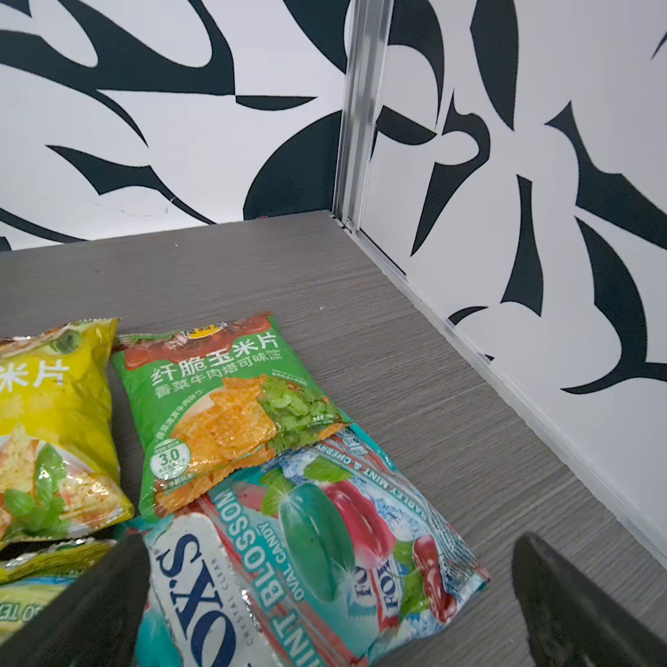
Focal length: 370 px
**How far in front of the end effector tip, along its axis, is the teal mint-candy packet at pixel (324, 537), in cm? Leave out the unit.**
6.5

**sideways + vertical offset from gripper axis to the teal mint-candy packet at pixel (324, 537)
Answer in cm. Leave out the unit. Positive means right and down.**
-0.3, 8.3

